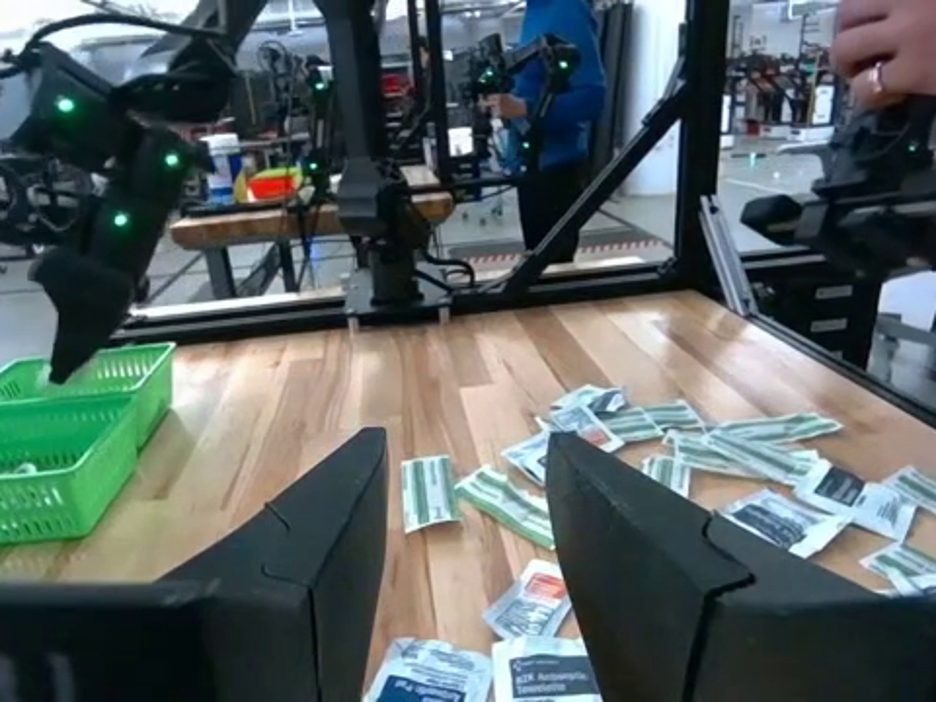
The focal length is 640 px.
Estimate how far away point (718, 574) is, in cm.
6.2
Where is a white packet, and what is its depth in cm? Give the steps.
Pixel: (527, 613)
Endpoints: (511, 585), (557, 628)
Span in the image = sqrt((557 - 511)^2 + (628 - 585)^2) = 63 px
Actual span: about 3.3 cm
Distance = focal length * actual span / span in the image = 640 * 3.3 / 63 = 33.5 cm
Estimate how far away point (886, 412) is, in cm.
46.4
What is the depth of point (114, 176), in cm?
45.7
